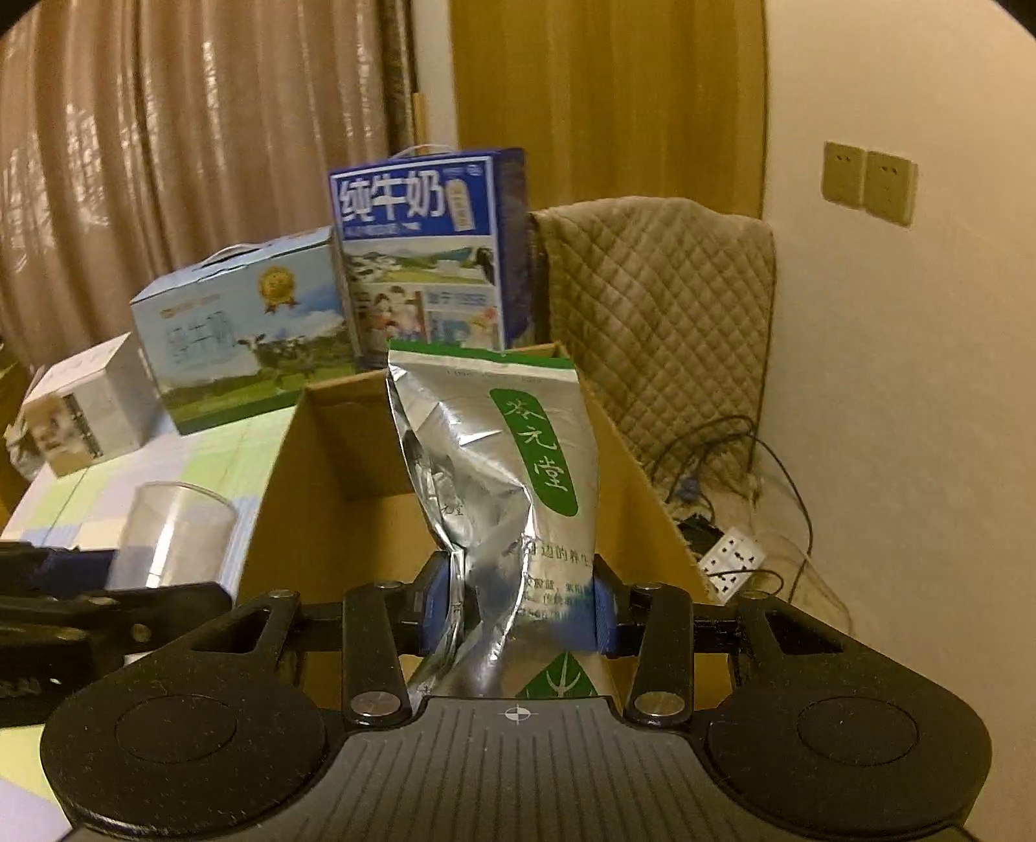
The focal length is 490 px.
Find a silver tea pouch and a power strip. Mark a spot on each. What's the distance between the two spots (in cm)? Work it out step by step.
Silver tea pouch: pixel (498, 442), depth ≈ 12.6 cm
Power strip: pixel (735, 550), depth ≈ 66.2 cm
Difference in the image plane ≈ 36.6 cm
Depth difference = 66.2 - 12.6 = 53.6 cm
Straight-line distance = sqrt(difference in the image plane^2 + depth difference^2) = sqrt(36.6^2 + 53.6^2) = 64.9 cm
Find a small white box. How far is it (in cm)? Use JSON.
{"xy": [113, 401], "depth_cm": 48.9}
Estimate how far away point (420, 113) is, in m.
0.776
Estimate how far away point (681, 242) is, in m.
0.648
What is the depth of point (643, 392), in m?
0.750
